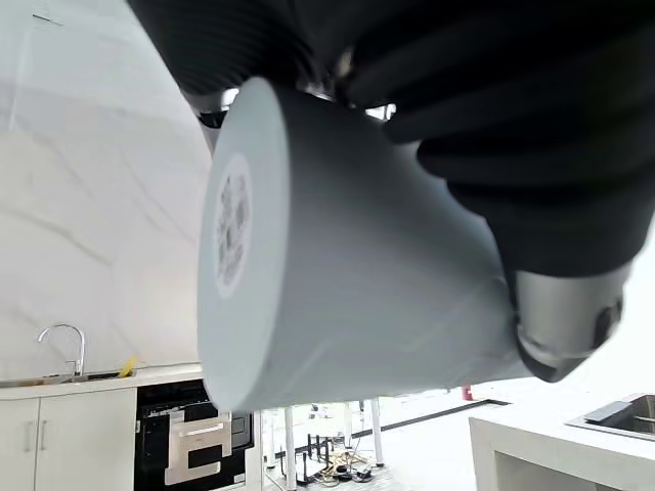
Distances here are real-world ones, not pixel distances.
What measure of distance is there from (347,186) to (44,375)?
244.4 centimetres

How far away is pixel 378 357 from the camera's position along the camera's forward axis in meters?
0.07

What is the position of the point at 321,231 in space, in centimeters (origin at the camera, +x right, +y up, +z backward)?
(-0.2, 0.6, -6.1)

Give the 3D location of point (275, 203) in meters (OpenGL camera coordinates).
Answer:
(-0.011, 0.012, -0.061)

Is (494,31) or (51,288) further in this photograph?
(51,288)

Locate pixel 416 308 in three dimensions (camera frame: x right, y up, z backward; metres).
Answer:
(0.018, -0.010, -0.072)

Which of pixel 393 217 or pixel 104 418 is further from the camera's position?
pixel 104 418

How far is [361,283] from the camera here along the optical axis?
0.214 ft

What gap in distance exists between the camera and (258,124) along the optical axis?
6.7cm

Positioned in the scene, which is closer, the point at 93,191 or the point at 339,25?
the point at 339,25

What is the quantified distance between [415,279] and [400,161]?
2.7 centimetres

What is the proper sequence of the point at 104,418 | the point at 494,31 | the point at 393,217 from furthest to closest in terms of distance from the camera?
the point at 104,418, the point at 393,217, the point at 494,31

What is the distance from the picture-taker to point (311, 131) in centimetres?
6.3

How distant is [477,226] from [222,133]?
7.0 cm

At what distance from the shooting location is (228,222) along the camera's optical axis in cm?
7.9

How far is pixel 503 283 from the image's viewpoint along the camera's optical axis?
0.268 feet

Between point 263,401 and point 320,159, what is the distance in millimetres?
50

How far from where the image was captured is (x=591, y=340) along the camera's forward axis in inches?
3.08

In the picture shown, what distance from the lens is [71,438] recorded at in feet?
4.66

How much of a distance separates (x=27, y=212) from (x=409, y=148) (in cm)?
213.2

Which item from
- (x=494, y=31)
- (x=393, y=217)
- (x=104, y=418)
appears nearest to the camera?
(x=494, y=31)

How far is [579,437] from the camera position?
1.827 ft

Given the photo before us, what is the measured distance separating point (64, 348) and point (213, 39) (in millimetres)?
2334
